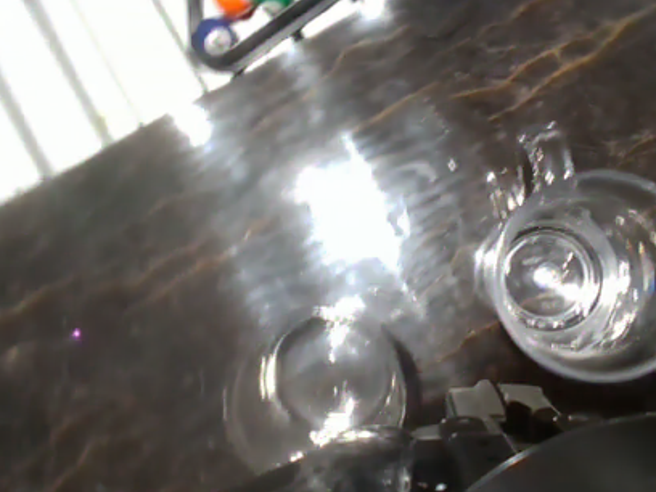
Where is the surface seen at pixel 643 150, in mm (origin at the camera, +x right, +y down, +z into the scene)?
(192, -58, 433)

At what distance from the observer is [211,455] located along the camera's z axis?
0.451m

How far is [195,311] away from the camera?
457mm

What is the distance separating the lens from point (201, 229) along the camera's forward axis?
460 millimetres

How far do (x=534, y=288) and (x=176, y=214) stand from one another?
226 millimetres

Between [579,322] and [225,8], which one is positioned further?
[225,8]

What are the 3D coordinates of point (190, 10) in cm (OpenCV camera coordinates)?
(-8.7, -15.0, 46.9)

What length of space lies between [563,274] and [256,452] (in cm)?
21.5

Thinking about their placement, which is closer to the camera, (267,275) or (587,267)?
(587,267)

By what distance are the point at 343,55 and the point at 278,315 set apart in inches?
6.61

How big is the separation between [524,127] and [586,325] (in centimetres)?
12.5

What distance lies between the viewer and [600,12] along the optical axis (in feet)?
1.447

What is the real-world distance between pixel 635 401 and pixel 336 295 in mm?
189

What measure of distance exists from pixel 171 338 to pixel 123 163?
11.5cm

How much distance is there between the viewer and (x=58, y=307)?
0.467 m

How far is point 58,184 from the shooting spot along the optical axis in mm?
472

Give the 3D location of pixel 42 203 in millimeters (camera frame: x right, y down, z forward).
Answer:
(-180, -27, 473)

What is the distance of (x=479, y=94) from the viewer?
446 millimetres

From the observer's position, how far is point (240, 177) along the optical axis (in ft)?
1.508

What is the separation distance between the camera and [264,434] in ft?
1.470
